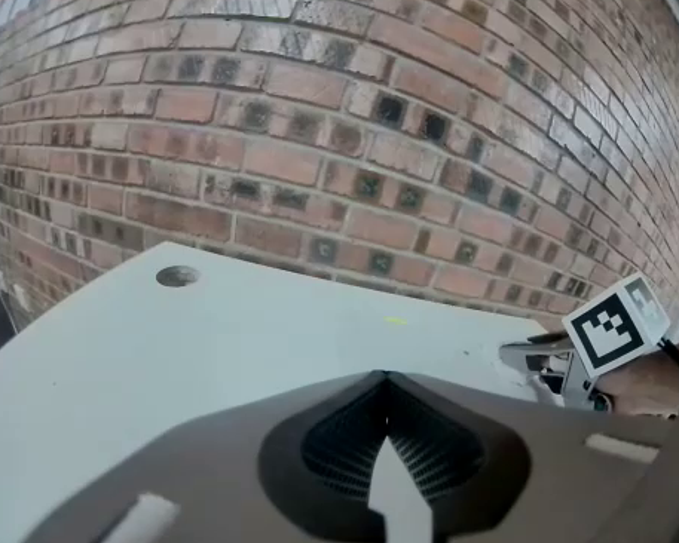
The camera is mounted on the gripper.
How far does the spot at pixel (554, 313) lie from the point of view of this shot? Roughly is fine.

43 cm

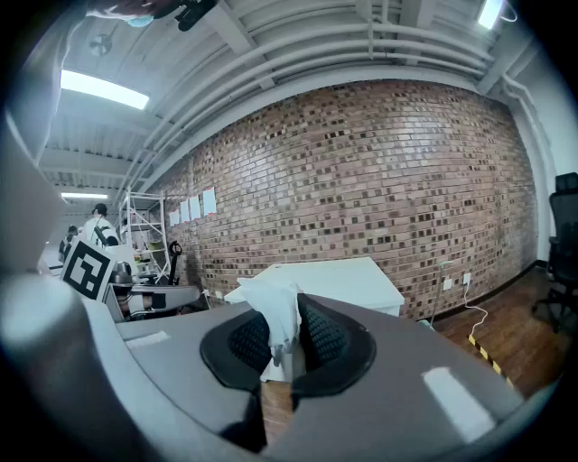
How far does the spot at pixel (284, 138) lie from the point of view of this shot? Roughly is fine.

113 cm

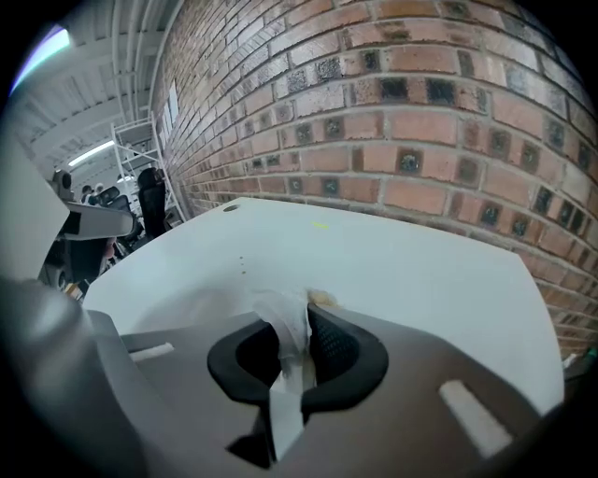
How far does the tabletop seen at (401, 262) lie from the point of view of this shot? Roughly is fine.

16 cm

